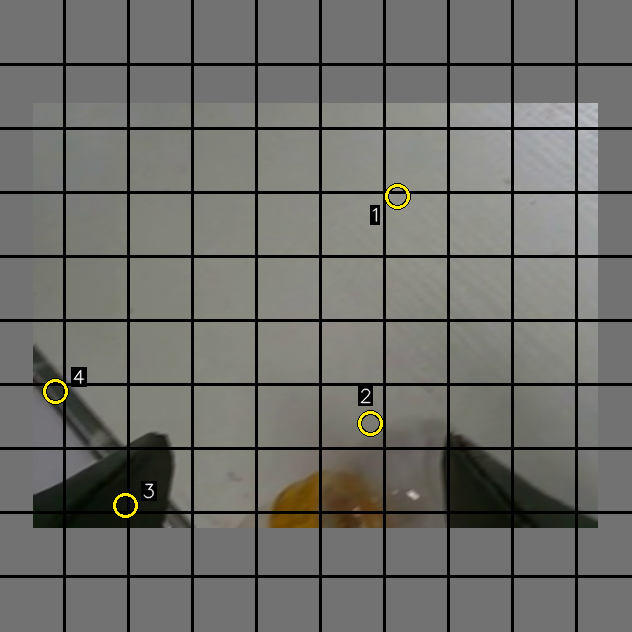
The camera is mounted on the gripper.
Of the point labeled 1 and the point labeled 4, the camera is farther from the point labeled 4.
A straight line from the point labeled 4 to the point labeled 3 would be 299 millimeters long.
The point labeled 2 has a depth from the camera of 303 millimeters.
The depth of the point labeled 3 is 112 millimeters.
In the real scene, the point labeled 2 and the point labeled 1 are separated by 108 millimeters, point to point.
